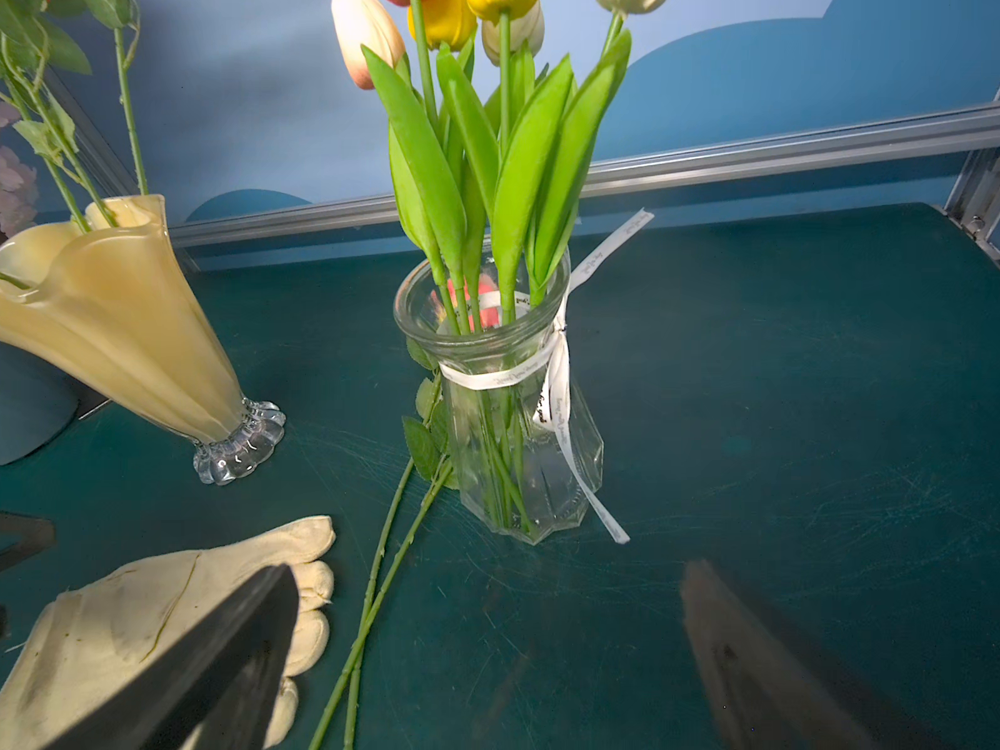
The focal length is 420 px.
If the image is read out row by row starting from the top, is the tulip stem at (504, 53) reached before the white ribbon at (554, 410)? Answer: yes
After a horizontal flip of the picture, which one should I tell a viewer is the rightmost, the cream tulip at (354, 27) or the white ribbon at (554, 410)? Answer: the cream tulip
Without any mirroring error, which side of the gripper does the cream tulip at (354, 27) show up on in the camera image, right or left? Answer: left
